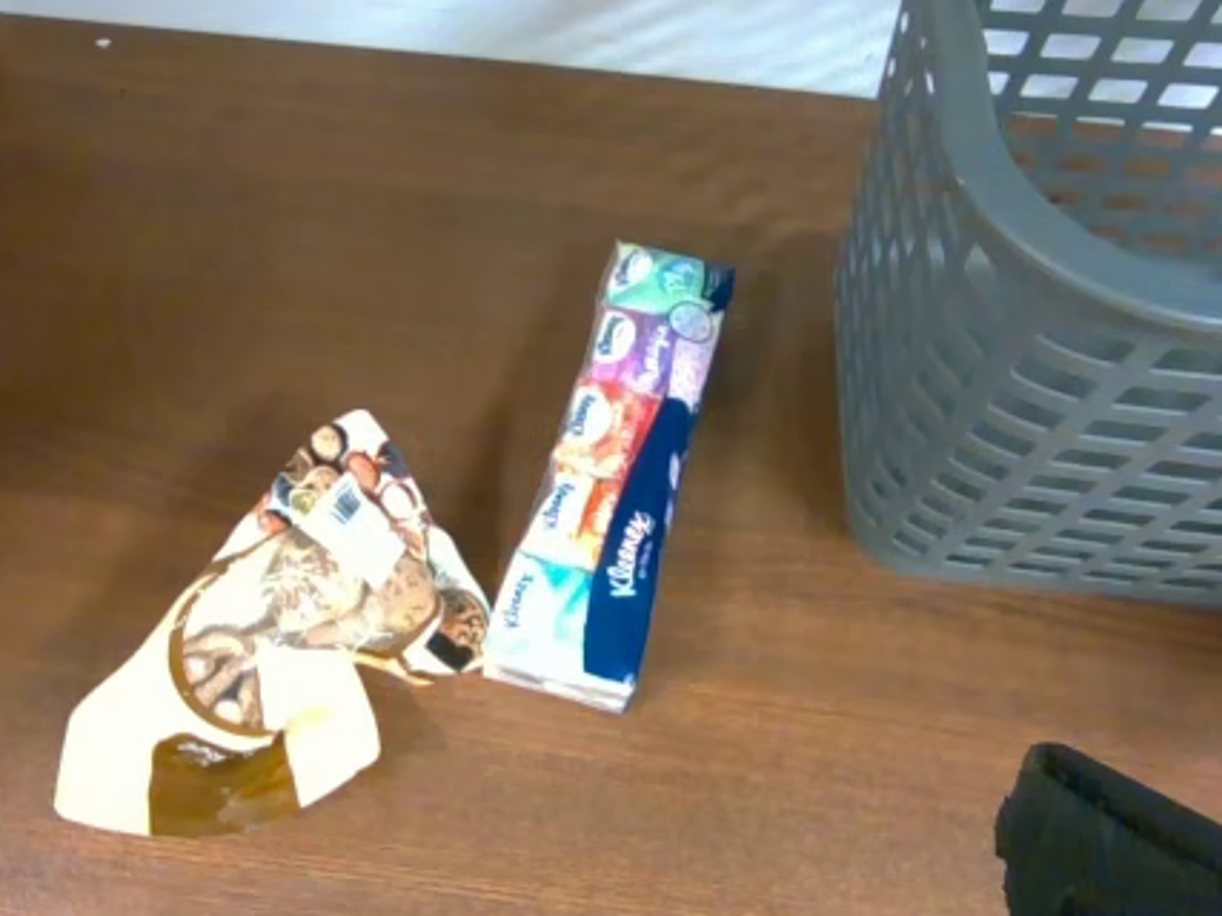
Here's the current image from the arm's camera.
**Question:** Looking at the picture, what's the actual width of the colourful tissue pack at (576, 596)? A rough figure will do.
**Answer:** approximately 67 millimetres

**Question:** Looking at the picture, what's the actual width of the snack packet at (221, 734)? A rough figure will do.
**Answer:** approximately 117 millimetres

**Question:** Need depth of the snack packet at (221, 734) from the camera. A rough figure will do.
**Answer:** approximately 425 millimetres

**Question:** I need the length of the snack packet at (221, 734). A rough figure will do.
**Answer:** approximately 193 millimetres

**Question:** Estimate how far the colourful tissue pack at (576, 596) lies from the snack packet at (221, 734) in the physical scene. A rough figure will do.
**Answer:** approximately 175 millimetres

